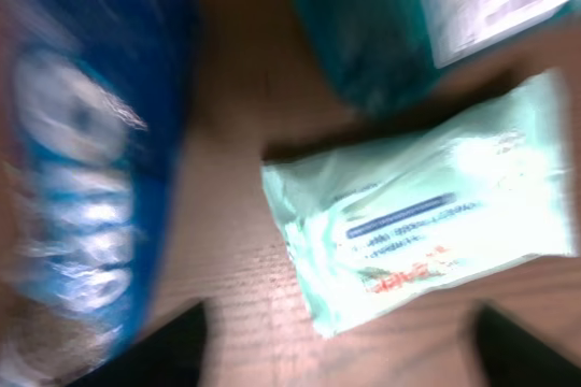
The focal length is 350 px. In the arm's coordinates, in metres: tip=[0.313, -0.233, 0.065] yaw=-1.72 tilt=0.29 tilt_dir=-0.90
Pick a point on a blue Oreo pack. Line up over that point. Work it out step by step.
Blue Oreo pack: at (101, 66)
Where the gripper would land: (311, 244)
Gap right in the picture ≈ -0.069 m
Gap up in the picture ≈ 0.068 m
Picture right, in the arm's axes = (cos(yaw), sin(yaw)) = (cos(-1.72), sin(-1.72)) = (-0.149, -0.989)
Picture up, in the arm's axes = (-sin(yaw), cos(yaw)) = (0.989, -0.149)
Move = gap right × picture right + gap up × picture up = -0.069 × (-0.149, -0.989) + 0.068 × (0.989, -0.149) = (0.078, 0.058) m
Target = tip + move = (0.313, -0.233) + (0.078, 0.058) = (0.391, -0.175) m
Length of the move = √(0.078² + 0.058²) = 0.097 m
Already lined up (within 0.02 m)? 0.097 ≥ 0.02, so no
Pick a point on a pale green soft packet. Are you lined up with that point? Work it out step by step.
Pale green soft packet: at (412, 213)
Where the gripper would land: (311, 244)
Gap right in the picture ≈ 0.043 m
Gap up in the picture ≈ 0.011 m
Picture right, in the arm's axes = (cos(yaw), sin(yaw)) = (cos(-1.72), sin(-1.72)) = (-0.149, -0.989)
Picture up, in the arm's axes = (-sin(yaw), cos(yaw)) = (0.989, -0.149)
Move = gap right × picture right + gap up × picture up = 0.043 × (-0.149, -0.989) + 0.011 × (0.989, -0.149) = (0.004, -0.044) m
Target = tip + move = (0.313, -0.233) + (0.004, -0.044) = (0.317, -0.277) m
Length of the move = √(0.004² + (-0.044)²) = 0.044 m
Lined up (within 0.02 m)? 0.044 ≥ 0.02, so no
